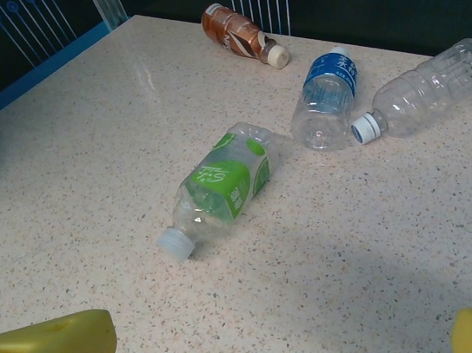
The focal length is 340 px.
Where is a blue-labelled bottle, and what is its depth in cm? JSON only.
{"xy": [322, 112], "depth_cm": 36.9}
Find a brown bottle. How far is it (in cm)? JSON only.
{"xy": [228, 28], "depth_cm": 53.0}
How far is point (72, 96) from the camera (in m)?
0.562
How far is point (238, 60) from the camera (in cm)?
56.0
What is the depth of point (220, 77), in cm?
53.7
